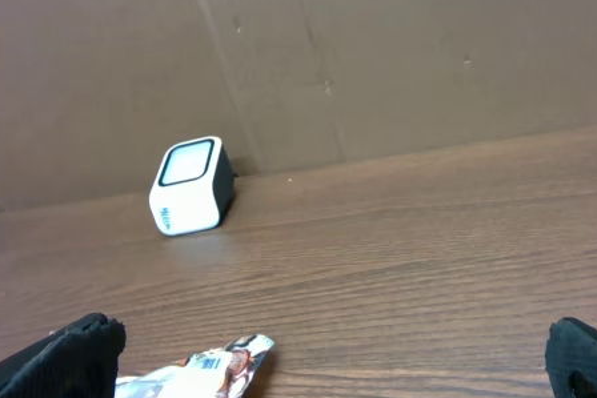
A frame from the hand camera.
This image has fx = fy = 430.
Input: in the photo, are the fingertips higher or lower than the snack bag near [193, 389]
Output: higher
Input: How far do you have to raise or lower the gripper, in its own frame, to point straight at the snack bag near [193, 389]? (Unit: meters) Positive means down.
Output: 0.177
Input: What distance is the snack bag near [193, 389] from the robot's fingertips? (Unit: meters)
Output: 0.242
